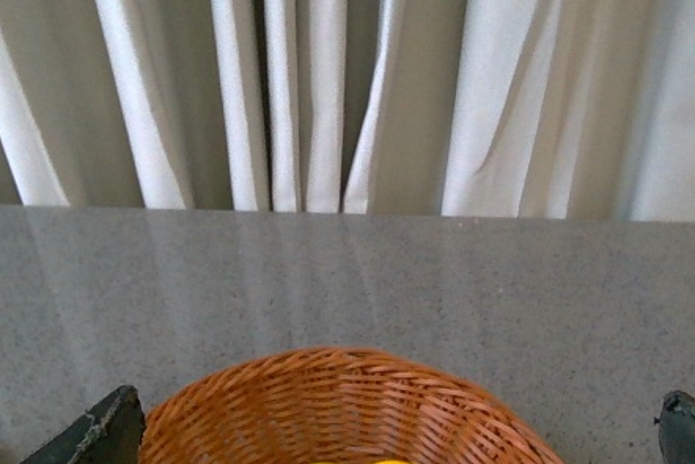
finger alignment to the wicker basket at pixel x=228, y=444 (cm): 7.4 to the left / 18.4 down
TCP approach offset of the wicker basket at pixel x=228, y=444 (cm): 17.0
